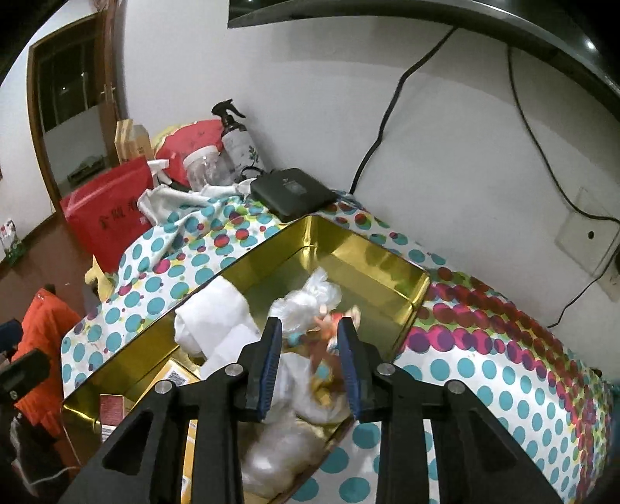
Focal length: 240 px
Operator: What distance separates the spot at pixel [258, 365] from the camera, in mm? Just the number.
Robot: 85
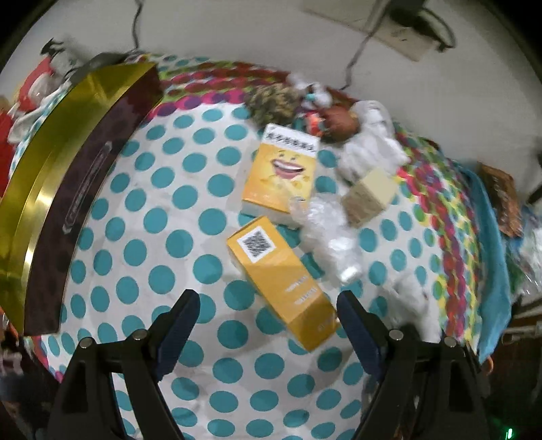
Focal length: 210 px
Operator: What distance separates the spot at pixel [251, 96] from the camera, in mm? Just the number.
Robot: 174
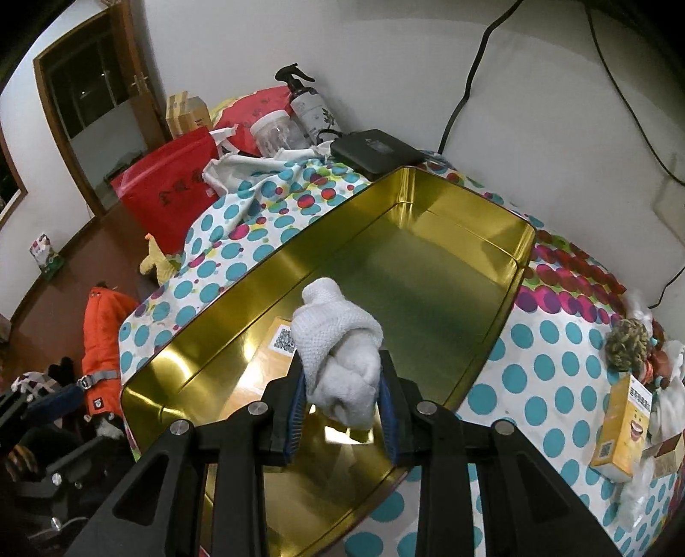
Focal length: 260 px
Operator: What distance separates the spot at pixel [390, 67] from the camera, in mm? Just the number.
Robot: 279
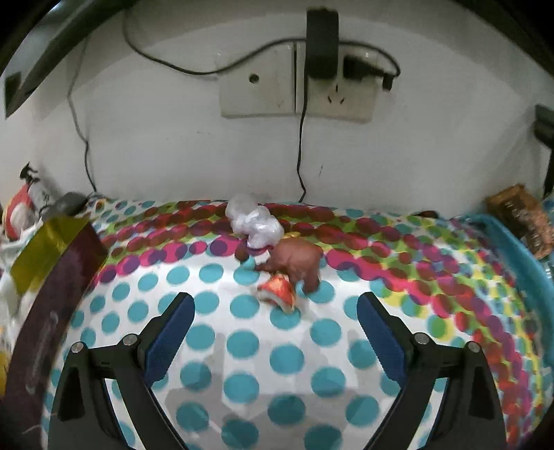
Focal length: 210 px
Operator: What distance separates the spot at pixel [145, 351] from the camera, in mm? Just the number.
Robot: 59
